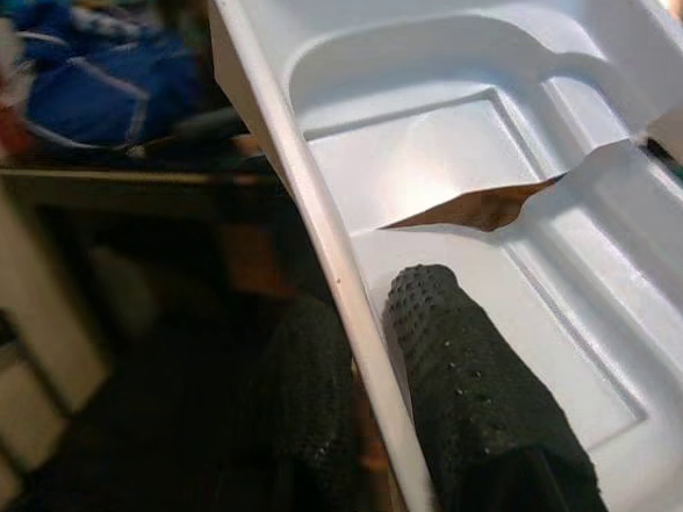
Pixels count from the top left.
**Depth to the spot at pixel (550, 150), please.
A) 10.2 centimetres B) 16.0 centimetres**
B)

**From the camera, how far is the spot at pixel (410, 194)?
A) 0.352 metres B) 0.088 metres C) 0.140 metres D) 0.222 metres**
C)

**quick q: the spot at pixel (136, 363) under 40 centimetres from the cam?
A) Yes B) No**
B)

